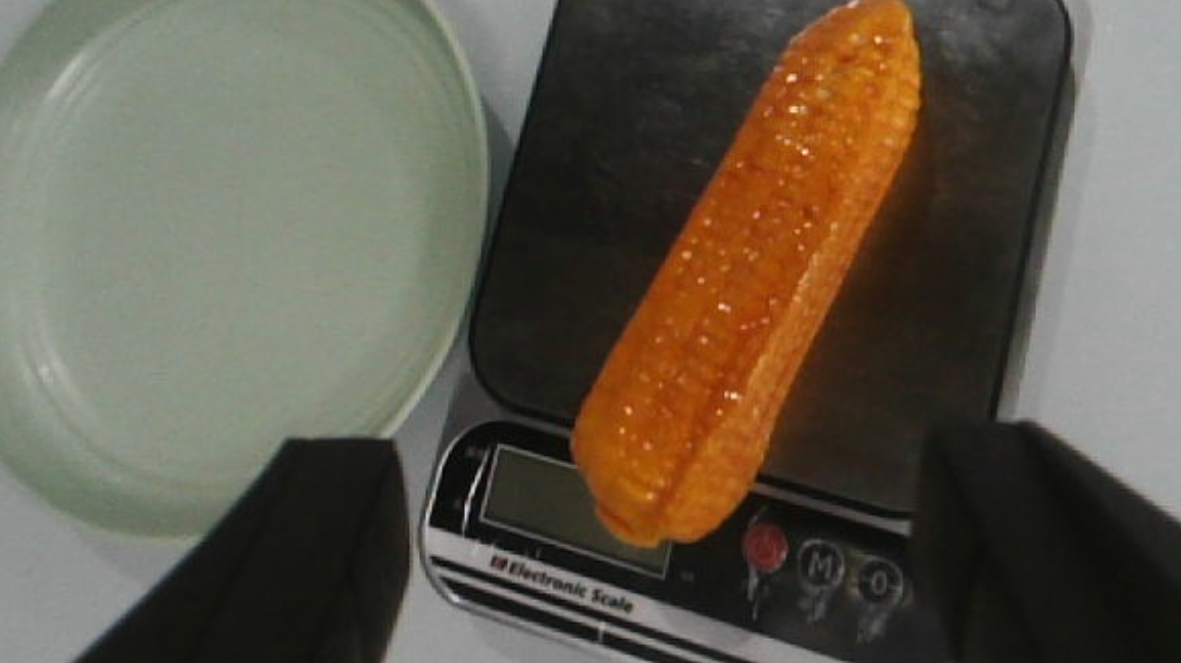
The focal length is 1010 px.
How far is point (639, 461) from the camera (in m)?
0.219
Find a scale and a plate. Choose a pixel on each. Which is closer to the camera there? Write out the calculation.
Scale: at (795, 612), depth ≈ 25.7 cm
Plate: at (240, 150), depth ≈ 34.4 cm
Comparison: 25.7 < 34.4
Closer: scale
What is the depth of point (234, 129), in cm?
34.6
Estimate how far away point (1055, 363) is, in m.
0.273
